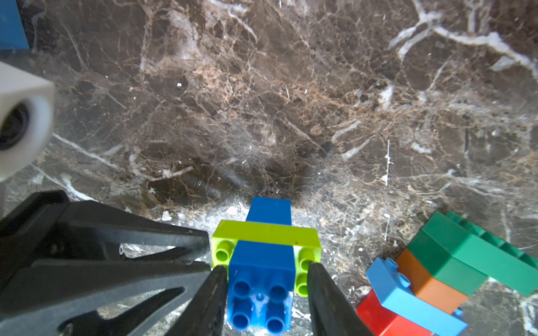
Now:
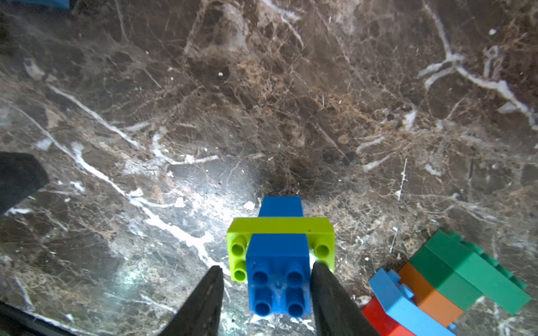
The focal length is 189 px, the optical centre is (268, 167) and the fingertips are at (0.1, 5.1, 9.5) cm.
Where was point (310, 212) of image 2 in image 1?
[293, 209]
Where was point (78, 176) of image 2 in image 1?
[73, 203]
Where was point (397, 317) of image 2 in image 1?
[394, 308]
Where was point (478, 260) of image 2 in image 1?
[478, 242]
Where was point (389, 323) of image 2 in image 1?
[387, 314]
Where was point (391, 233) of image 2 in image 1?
[384, 220]
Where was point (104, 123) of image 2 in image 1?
[83, 152]
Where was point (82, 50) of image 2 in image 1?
[50, 85]
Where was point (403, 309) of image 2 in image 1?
[400, 300]
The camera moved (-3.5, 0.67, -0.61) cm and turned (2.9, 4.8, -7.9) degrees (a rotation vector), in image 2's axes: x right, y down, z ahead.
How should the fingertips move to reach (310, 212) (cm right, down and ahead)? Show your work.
Same point in image 1: (293, 209)
Lens distortion: small
Corrected for the turn = (293, 209) rotated by (-2.9, -4.8, 7.9) degrees = (271, 221)
Parallax in x = 271 - 310 = -39 px
Pixels from centre = 271 - 268 = 3 px
Depth = (focal length * move right - pixels from centre * move ahead) / parallax = (189 * (-3.5) - 3 * (-0.61)) / (-39) = (-661.5 - (-1.83)) / (-39) = -659.67 / (-39) = 16.9 cm
Right of the camera: about 3.8 cm
Down from the camera: about 3.8 cm
From the fingertips = (right, down, depth) - fingertips = (3.8, 3.8, 16.9) - (0.1, 5.1, 9.5) = (3.7, -1.3, 7.4) cm
Would closing now pinch that exact spot? no
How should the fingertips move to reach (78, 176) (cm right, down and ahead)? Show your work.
Same point in image 1: (73, 203)
Lens distortion: small
Corrected for the turn = (73, 203) rotated by (-2.9, -4.8, 7.9) degrees = (31, 186)
Parallax in x = 31 - 78 = -47 px
Pixels from centre = 31 - 268 = -237 px
Depth = (focal length * move right - pixels from centre * move ahead) / parallax = (189 * (-3.5) - (-237) * (-0.61)) / (-47) = (-661.5 - 144.57) / (-47) = -806.07 / (-47) = 17.2 cm
Right of the camera = (x - centre x) * depth / focal length = (78 - 268) * 17.2 / 189 = -17.3 cm
Down from the camera = (y - centre y) * depth / focal length = (176 - 167) * 17.2 / 189 = 0.8 cm
From the fingertips = (right, down, depth) - fingertips = (-17.3, 0.8, 17.2) - (0.1, 5.1, 9.5) = (-17.4, -4.3, 7.7) cm
Would closing now pinch that exact spot? no
